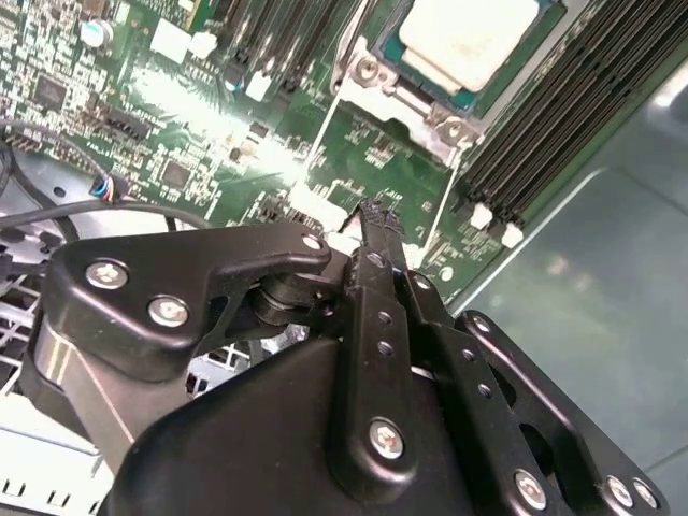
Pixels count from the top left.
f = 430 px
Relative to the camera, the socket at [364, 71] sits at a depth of 17.2 centimeters.
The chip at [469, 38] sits 16.5 centimeters from the camera.
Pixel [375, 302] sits 9.6 centimeters from the camera.
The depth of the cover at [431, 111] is 18.2 centimeters.
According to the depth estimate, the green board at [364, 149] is 19.6 centimeters from the camera.
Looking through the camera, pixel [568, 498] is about 8.4 centimeters away.
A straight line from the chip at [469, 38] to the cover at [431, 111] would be 3.1 centimeters long.
